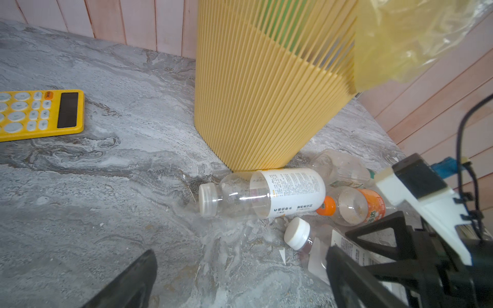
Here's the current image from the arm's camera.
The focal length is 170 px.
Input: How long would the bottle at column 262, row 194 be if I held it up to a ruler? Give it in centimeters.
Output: 17.9 cm
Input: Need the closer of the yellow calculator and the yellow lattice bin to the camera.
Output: The yellow lattice bin
